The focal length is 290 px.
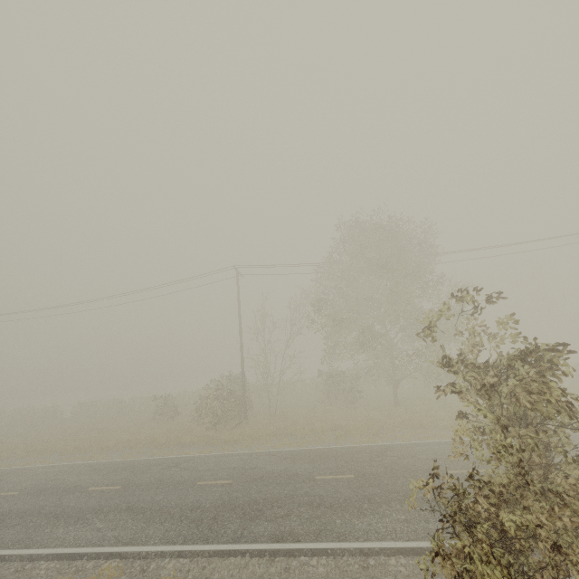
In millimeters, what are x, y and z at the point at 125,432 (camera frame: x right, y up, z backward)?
(-12531, -10943, -22094)

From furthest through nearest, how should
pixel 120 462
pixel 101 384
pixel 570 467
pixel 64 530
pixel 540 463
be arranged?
pixel 101 384 → pixel 120 462 → pixel 64 530 → pixel 540 463 → pixel 570 467

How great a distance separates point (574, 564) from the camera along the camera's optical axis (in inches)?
141

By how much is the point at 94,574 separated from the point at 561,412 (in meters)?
11.6

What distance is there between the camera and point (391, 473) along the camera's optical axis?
11188 millimetres

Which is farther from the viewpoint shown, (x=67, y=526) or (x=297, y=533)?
(x=67, y=526)

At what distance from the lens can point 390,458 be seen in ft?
41.4

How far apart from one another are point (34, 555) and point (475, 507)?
12.4 metres

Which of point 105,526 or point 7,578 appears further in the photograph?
point 105,526

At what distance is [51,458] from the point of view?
1850 centimetres

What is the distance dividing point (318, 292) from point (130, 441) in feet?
54.6

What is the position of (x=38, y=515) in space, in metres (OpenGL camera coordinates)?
(-9.49, -8.53, -10.95)

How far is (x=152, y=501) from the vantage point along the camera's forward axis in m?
11.0

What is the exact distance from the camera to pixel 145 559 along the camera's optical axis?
8.24m

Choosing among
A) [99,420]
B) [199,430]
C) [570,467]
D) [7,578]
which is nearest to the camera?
[570,467]

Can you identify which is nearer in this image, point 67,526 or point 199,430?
point 67,526

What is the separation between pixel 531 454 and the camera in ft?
17.1

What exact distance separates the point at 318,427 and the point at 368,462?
22.5 feet

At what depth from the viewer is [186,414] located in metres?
25.7

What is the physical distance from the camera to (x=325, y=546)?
783 centimetres
